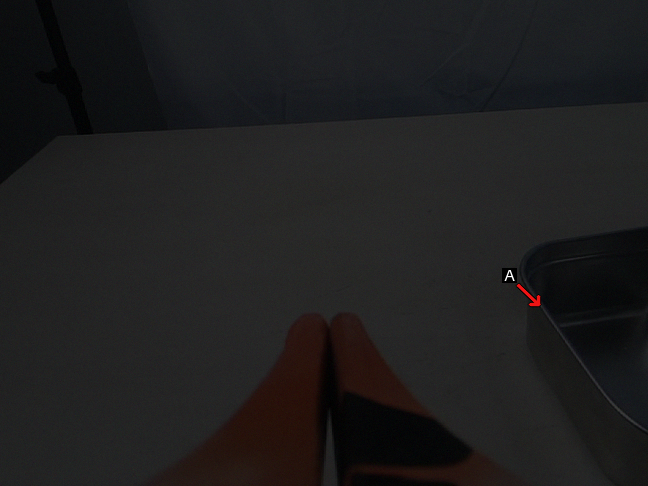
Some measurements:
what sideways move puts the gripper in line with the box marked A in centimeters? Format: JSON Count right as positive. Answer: {"right_cm": 11.8}
